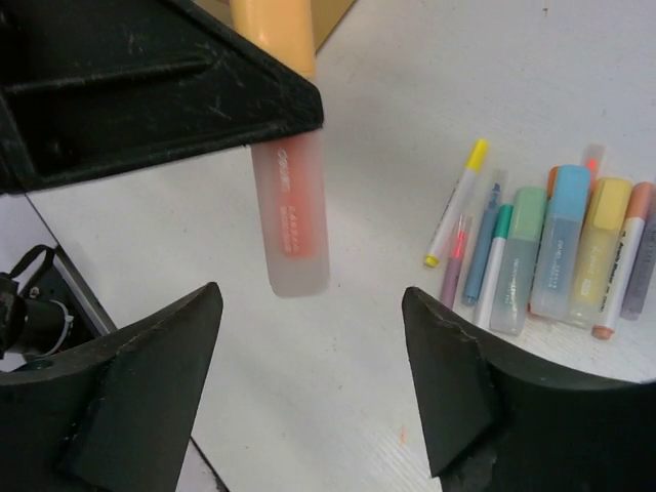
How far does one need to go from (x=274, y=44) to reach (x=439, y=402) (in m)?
0.109

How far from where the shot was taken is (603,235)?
0.962 feet

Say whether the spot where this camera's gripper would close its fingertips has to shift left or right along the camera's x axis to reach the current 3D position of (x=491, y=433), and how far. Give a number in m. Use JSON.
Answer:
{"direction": "right", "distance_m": 0.036}

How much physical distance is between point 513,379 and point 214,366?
0.369 m

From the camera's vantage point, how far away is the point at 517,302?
0.996 ft

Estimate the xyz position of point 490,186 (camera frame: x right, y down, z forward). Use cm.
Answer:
(14.0, -5.7, 34.6)

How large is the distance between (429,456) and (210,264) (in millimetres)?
360

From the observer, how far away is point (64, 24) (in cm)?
9.8

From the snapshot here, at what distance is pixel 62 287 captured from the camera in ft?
1.654

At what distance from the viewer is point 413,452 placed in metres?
0.307

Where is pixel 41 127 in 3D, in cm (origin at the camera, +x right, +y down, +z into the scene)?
(-7.1, -3.1, 9.9)

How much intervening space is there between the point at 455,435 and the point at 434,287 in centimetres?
25.7

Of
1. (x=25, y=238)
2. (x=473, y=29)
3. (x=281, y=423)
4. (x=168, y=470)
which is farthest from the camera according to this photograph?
(x=25, y=238)

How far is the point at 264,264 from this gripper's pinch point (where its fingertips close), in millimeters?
266

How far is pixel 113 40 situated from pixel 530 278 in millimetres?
299

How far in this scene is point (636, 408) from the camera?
43 mm

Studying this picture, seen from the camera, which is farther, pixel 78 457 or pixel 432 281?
pixel 432 281

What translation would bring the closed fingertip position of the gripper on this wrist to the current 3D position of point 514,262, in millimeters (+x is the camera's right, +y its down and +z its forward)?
(151, -8, 161)

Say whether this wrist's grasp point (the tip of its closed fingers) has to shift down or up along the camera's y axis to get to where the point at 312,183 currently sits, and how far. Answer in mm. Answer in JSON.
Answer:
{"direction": "up", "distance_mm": 39}

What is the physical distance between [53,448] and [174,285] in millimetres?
404

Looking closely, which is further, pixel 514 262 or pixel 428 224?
pixel 428 224

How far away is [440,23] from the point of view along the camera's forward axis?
1.378 ft

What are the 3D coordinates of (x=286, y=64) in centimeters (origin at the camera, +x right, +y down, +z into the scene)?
(-1.2, -5.5, 11.7)

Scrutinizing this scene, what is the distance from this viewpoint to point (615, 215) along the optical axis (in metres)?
0.291

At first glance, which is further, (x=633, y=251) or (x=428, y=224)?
(x=428, y=224)

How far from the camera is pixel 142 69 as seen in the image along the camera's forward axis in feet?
0.336

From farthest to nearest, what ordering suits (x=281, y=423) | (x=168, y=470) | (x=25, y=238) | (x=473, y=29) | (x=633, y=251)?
1. (x=25, y=238)
2. (x=473, y=29)
3. (x=281, y=423)
4. (x=633, y=251)
5. (x=168, y=470)
